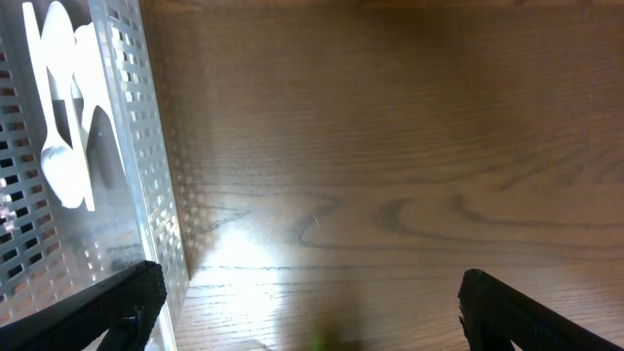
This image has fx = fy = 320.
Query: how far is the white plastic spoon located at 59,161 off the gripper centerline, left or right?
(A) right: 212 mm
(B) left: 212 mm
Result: (B)
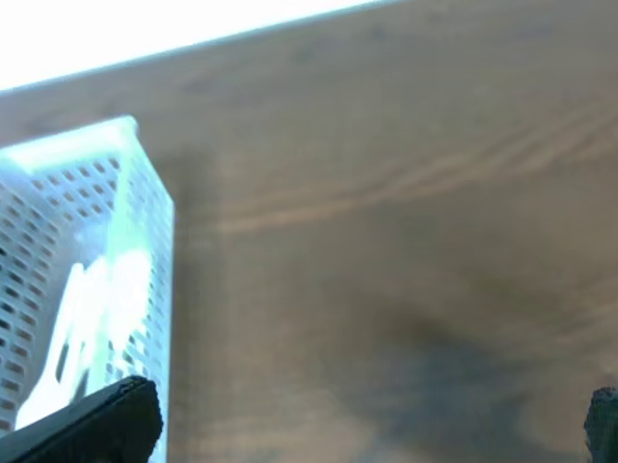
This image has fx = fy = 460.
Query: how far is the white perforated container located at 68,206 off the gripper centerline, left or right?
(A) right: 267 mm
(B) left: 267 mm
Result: (B)
